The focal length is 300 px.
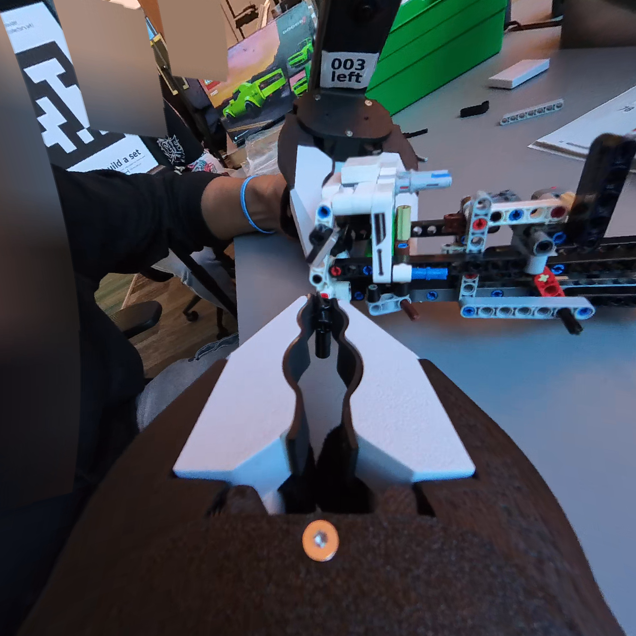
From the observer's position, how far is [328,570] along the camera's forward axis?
1.74 inches

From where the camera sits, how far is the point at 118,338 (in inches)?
16.33

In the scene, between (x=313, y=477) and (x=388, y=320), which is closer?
(x=313, y=477)

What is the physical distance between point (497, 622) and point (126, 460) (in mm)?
72

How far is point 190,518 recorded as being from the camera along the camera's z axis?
0.06m

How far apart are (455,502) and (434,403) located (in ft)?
0.08

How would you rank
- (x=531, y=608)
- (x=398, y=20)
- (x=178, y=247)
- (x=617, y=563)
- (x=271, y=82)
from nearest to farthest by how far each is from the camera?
(x=531, y=608) → (x=617, y=563) → (x=178, y=247) → (x=398, y=20) → (x=271, y=82)

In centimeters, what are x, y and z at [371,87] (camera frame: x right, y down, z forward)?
(8.2, -35.3, 48.4)

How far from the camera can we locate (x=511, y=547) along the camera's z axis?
0.05m

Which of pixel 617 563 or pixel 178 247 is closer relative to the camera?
pixel 617 563

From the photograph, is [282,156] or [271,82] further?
[271,82]

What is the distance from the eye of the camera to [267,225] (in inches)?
15.19

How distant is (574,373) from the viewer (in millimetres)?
147

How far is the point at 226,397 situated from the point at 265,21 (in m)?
3.43

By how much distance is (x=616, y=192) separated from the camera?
110 millimetres

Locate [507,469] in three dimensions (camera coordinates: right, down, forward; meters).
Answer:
(0.040, 0.032, 0.061)

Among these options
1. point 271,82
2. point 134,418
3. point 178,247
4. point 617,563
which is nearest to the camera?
point 617,563

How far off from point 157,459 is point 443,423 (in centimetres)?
6.6

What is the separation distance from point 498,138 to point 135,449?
1.358 feet

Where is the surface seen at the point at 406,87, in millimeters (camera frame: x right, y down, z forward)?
(142, -365, 499)

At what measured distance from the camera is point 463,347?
18.2 centimetres

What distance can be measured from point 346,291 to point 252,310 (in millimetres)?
168

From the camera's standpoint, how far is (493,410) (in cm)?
15.1
